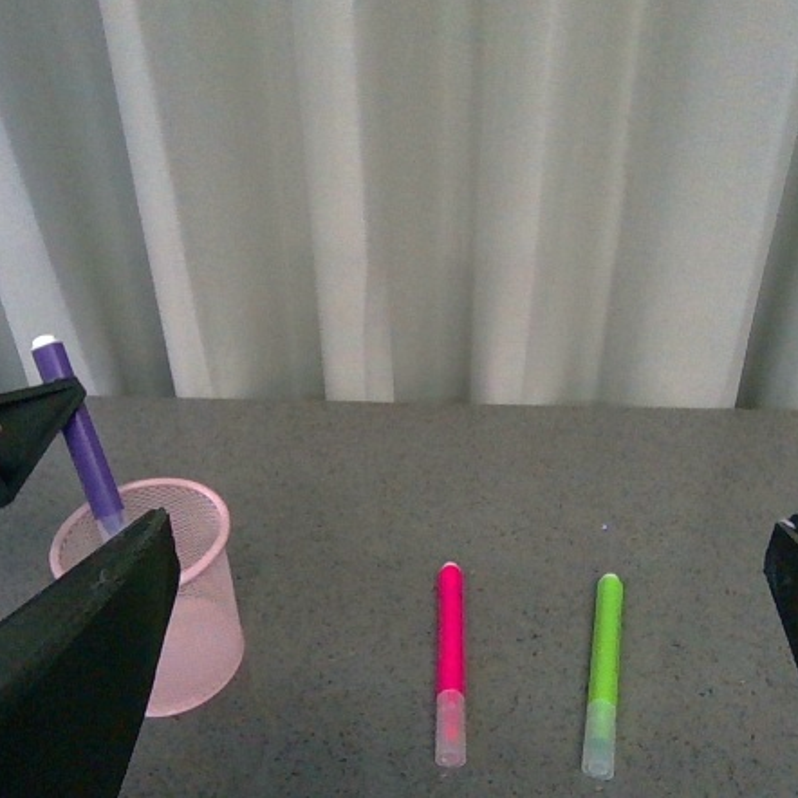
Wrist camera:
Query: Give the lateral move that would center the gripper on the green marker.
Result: 113 mm right
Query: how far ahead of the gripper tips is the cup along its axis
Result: roughly 174 mm
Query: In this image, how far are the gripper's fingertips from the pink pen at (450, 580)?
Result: roughly 371 mm
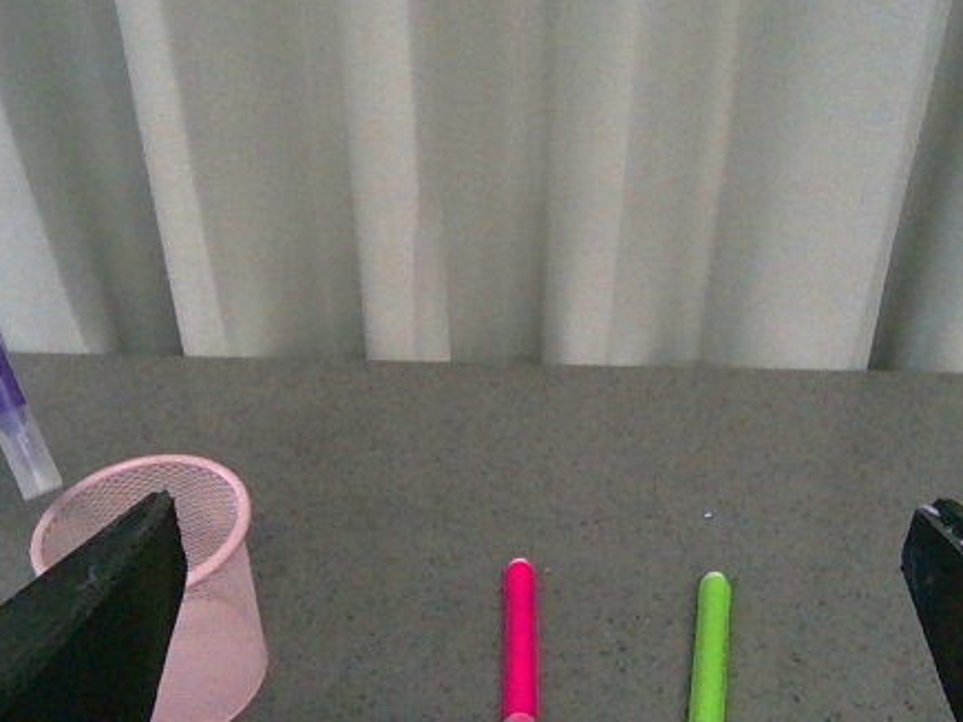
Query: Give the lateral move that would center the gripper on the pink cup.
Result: 112 mm left
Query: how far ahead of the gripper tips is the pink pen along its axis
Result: roughly 181 mm
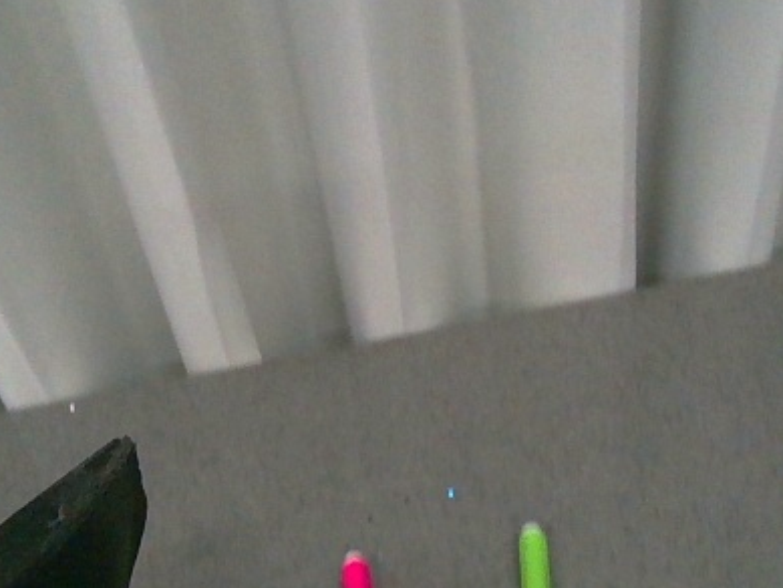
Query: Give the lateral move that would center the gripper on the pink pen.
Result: 27 mm left
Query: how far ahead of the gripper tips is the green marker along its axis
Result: roughly 219 mm
